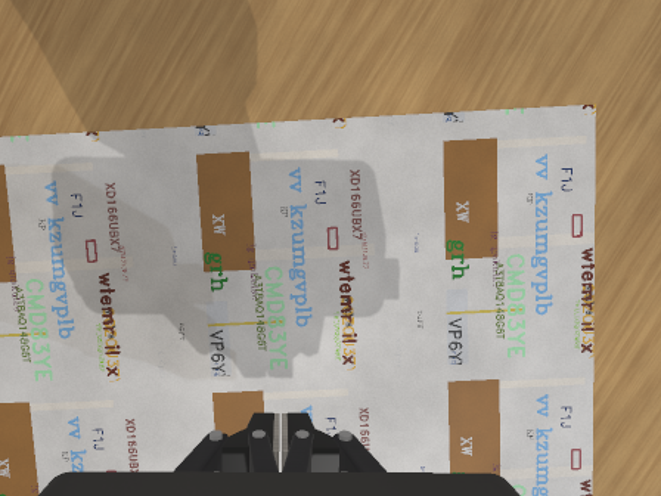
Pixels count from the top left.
If I'm looking through this camera, how far away is the spot at pixel (570, 479)?
A. 13.1 centimetres
B. 8.0 centimetres
C. 21.4 centimetres
C

Distance of the spot at pixel (198, 278) from the lens?
A. 18.8 centimetres
B. 40.3 centimetres
A

What is the direct line distance between the spot at pixel (198, 278) and the spot at pixel (108, 263)?
A. 1.3 centimetres
B. 2.3 centimetres
C. 4.2 centimetres
D. 0.7 centimetres
C

For the spot at pixel (605, 400) and the spot at pixel (173, 186), which is farther from the camera?
A. the spot at pixel (605, 400)
B. the spot at pixel (173, 186)
A

Does the gap between the lens and the spot at pixel (108, 263) exceed 10 centimetres?
A. Yes
B. No
A

how far the spot at pixel (173, 186) from the spot at pixel (340, 343)
A. 16.9 centimetres
B. 43.7 centimetres
C. 27.1 centimetres
D. 10.5 centimetres
D

